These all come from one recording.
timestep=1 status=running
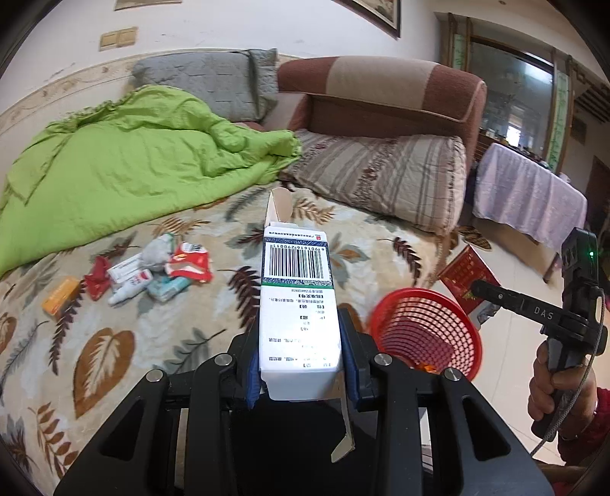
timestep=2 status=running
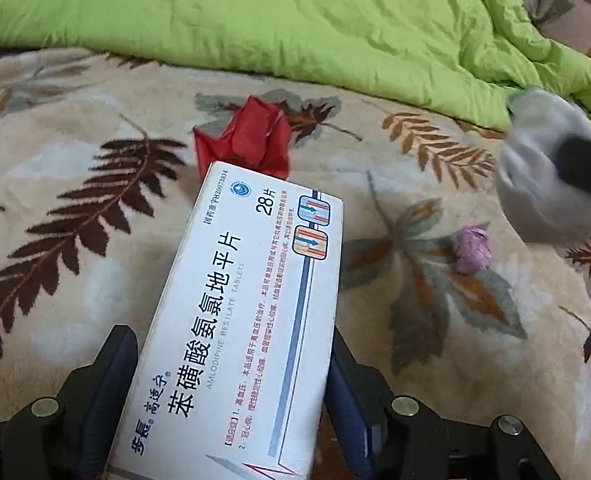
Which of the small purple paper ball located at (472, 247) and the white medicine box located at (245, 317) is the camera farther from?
The small purple paper ball
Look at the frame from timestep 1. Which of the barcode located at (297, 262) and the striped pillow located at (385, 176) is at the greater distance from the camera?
The striped pillow
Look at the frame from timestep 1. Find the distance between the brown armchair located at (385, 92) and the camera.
~63.7 centimetres
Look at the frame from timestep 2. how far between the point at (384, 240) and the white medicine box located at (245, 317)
~15.6 centimetres
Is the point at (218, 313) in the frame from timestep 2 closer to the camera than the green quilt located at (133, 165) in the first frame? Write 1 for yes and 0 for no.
1
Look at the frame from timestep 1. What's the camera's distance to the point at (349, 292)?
~39.2 centimetres
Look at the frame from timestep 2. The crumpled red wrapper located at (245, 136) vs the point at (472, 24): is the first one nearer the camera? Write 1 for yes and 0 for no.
1
